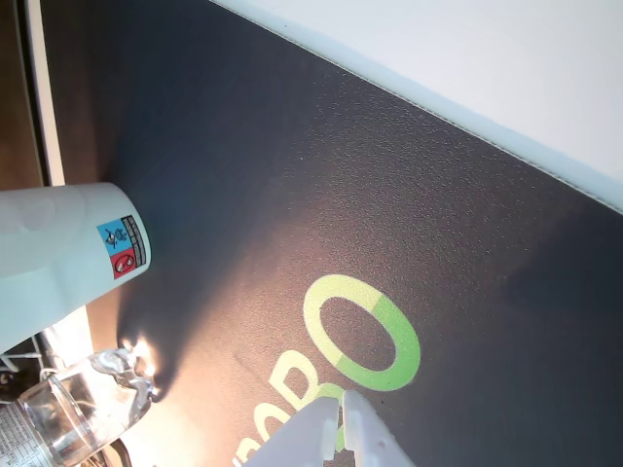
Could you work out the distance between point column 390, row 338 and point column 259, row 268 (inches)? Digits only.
2.1
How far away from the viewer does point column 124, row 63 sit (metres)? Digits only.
0.124
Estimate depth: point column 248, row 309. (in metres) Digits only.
0.133
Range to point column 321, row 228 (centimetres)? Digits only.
10.0
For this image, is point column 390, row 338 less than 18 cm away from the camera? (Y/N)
Y
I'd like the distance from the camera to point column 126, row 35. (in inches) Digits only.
4.7
